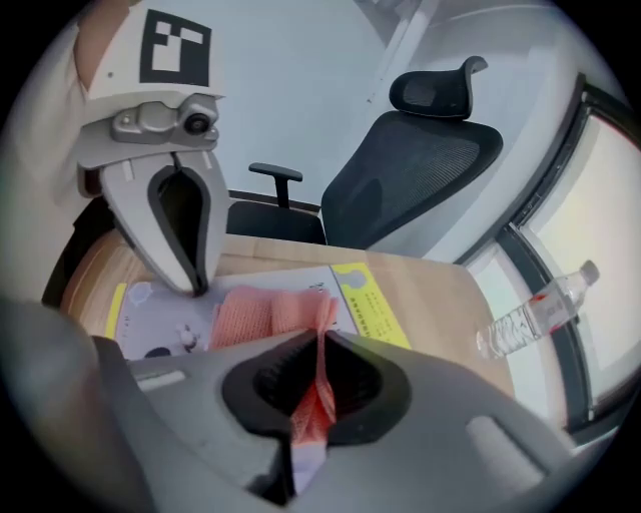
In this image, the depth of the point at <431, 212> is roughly 50.8 centimeters.
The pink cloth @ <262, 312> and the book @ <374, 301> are 10.7 centimeters apart.
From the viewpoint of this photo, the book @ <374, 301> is 14.8 centimeters away.
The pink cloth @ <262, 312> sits 11.6 centimeters from the camera.
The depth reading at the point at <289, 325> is 11.3 centimeters.
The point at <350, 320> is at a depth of 12.7 centimeters.
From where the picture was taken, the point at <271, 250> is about 17.4 centimeters away.
